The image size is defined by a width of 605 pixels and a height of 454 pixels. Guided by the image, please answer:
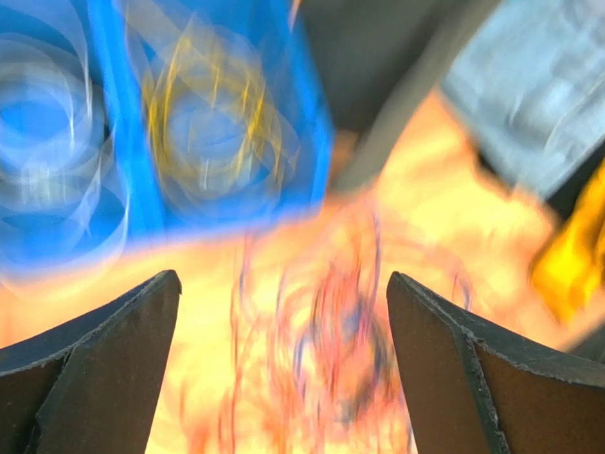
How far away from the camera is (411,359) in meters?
0.121

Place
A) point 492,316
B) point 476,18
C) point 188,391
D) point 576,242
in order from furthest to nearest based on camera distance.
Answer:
point 576,242
point 492,316
point 188,391
point 476,18

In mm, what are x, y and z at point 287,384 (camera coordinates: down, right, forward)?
(148, -14, 390)

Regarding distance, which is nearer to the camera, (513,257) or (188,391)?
(188,391)

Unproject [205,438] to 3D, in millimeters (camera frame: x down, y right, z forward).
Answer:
(186, -86, 361)

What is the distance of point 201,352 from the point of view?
37.7cm

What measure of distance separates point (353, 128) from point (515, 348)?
349 mm

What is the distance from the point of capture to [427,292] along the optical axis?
120 mm

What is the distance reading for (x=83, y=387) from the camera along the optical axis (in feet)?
0.252

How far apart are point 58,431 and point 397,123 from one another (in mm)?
288

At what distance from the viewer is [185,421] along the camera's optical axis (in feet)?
1.180

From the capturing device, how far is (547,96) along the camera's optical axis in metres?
0.491

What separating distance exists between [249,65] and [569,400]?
1.441 feet

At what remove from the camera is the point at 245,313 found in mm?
396

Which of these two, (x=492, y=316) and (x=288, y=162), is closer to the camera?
(x=288, y=162)

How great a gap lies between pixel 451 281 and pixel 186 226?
29.3 centimetres

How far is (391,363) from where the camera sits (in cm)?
42.2

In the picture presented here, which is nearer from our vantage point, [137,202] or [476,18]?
[476,18]

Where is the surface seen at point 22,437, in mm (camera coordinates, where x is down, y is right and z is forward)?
(31, -42, 59)

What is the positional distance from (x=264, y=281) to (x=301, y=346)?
0.072 m

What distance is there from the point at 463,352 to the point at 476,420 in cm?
1.3

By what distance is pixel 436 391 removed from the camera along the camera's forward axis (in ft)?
0.334

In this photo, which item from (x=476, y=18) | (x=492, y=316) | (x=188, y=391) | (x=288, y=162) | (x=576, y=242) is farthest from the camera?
(x=576, y=242)
